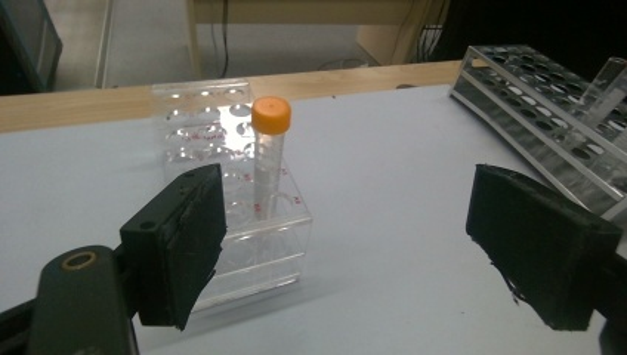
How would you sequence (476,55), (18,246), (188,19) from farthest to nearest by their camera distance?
(188,19)
(476,55)
(18,246)

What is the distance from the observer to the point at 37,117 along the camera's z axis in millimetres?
343

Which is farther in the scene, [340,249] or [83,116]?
[83,116]

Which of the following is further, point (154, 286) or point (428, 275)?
point (428, 275)

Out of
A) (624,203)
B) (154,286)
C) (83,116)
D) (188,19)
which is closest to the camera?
(154,286)

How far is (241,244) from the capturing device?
0.186 meters

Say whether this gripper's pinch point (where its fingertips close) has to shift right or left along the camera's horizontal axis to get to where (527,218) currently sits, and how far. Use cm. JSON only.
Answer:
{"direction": "right", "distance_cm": 4.3}

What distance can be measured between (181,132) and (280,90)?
24.5 cm

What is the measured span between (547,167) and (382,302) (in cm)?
25.1

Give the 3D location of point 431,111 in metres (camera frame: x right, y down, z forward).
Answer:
(0.155, -0.087, 0.421)

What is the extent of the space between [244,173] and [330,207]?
4.11 inches

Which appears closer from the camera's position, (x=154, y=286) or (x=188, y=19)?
(x=154, y=286)

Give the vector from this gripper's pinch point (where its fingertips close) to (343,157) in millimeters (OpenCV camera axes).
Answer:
(22, -23, 221)

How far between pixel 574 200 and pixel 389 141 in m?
0.191

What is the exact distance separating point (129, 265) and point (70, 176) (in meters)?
0.263

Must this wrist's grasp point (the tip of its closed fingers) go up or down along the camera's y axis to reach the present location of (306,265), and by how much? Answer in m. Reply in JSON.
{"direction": "down", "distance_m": 0.064}

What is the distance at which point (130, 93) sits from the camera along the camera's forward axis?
395mm

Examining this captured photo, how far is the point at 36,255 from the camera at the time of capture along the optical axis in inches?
8.56

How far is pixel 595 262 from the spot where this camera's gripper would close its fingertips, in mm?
68

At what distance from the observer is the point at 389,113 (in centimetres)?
40.6

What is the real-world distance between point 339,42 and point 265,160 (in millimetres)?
2278

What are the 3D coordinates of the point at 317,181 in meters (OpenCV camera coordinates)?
(0.004, 0.003, 0.303)

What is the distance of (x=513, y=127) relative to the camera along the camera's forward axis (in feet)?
1.239

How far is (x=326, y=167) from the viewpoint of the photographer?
0.318 m

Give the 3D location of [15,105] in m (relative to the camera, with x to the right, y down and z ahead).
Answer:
(-0.329, -0.079, 0.352)

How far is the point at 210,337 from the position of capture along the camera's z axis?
196mm

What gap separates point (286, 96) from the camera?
0.438m
